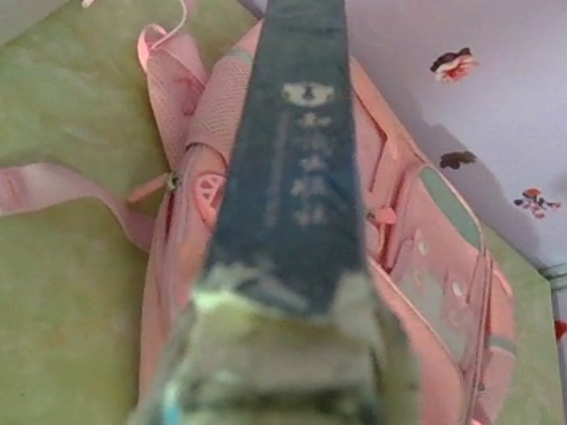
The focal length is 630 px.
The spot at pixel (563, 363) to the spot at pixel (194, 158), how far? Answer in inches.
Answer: 27.3in
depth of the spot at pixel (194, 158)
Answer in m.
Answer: It's roughly 0.386m from the lens.
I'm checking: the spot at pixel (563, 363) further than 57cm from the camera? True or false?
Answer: True.
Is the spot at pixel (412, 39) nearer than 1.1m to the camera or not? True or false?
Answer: True.
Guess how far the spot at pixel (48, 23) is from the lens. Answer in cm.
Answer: The camera is 38.7cm from the spot at pixel (48, 23).
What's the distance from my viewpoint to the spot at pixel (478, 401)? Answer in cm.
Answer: The camera is 53.3cm from the spot at pixel (478, 401).
